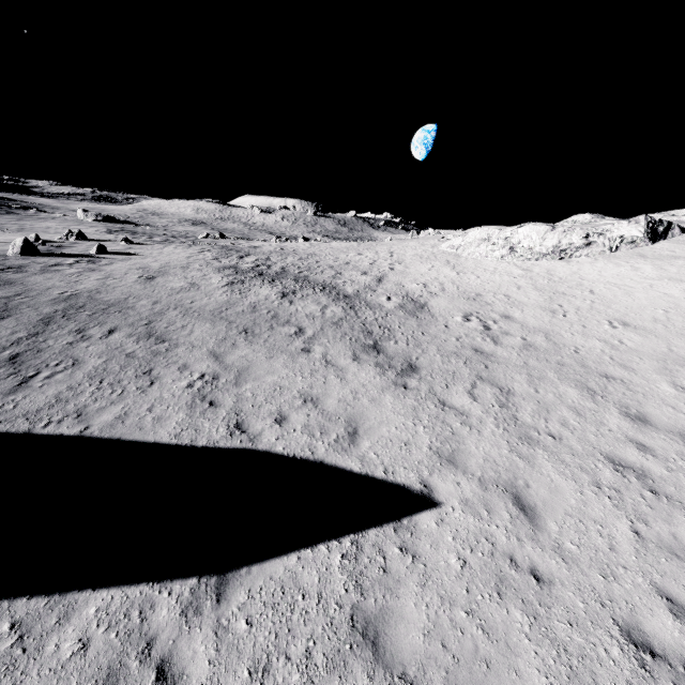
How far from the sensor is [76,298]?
1526 centimetres

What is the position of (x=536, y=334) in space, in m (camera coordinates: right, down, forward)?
(8.16, -0.34, 14.38)

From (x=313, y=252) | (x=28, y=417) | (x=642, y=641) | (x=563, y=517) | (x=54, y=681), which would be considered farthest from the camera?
(x=313, y=252)

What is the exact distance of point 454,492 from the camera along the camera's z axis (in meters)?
7.34

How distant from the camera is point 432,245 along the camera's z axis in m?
34.8

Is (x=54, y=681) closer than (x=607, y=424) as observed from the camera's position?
Yes

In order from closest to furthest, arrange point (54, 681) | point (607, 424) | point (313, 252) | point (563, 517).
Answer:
point (54, 681), point (563, 517), point (607, 424), point (313, 252)

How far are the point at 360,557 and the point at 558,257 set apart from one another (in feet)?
80.5

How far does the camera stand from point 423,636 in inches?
196

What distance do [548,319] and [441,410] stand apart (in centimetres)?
915

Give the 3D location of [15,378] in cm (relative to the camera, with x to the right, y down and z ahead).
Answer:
(-926, 102, 970)

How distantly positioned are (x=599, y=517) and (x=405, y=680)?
5040 millimetres

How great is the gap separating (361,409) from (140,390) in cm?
635

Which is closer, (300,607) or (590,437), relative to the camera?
(300,607)

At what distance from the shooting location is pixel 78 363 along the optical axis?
421 inches

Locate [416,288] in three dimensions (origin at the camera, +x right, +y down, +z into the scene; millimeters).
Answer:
(4537, -3297, 20891)

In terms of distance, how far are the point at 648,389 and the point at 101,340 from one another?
18.1 meters

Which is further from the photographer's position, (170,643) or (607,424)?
(607,424)

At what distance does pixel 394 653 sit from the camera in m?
4.78

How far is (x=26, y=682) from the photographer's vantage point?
4.30 metres

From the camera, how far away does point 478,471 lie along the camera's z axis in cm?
789

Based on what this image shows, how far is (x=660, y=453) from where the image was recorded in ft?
27.6

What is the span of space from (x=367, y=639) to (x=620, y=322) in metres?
16.0
